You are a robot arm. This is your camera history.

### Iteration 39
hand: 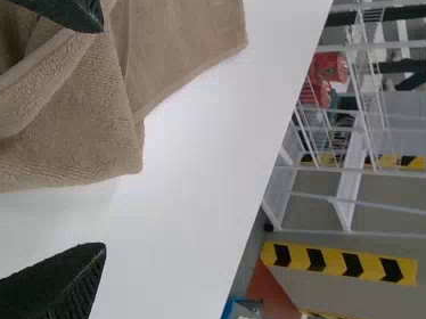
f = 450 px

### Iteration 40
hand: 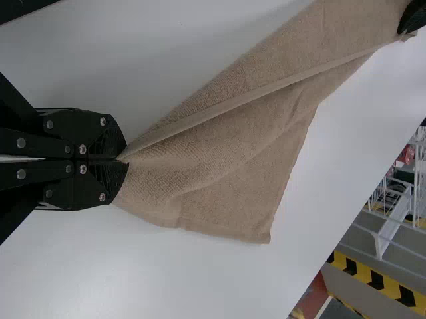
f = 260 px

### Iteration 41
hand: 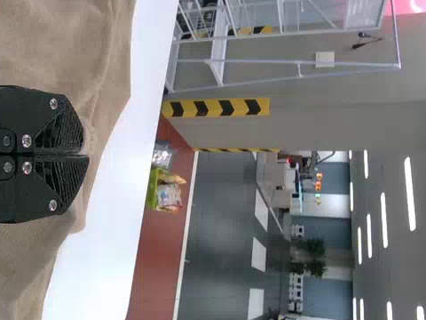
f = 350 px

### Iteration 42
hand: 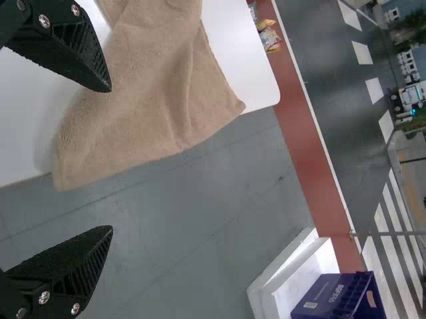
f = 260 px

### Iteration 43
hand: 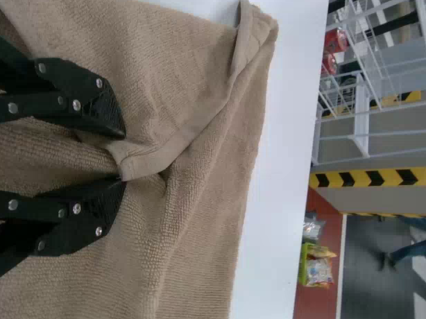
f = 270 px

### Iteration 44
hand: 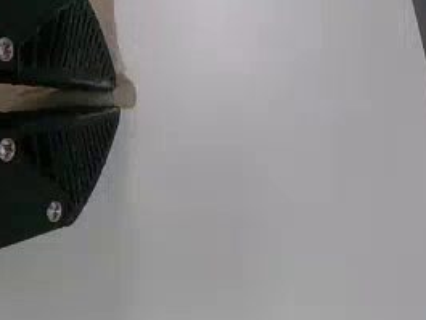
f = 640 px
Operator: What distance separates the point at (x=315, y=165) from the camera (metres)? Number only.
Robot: 0.318
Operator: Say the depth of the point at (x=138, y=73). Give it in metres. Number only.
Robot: 0.277
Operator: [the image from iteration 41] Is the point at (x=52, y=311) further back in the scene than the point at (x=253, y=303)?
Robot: no
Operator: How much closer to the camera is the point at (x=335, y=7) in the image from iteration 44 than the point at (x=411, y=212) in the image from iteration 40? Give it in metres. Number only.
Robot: 1.756
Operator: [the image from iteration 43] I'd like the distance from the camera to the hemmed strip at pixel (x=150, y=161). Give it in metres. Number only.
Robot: 0.214
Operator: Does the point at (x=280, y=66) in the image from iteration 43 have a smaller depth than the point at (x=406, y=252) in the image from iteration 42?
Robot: yes
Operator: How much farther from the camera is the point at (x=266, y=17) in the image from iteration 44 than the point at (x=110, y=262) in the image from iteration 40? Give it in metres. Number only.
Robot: 0.067
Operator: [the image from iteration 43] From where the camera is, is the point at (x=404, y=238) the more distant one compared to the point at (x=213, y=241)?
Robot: yes
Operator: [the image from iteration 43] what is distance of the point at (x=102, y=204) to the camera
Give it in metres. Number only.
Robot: 0.158
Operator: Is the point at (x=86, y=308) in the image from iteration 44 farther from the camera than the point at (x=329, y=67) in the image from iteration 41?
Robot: no
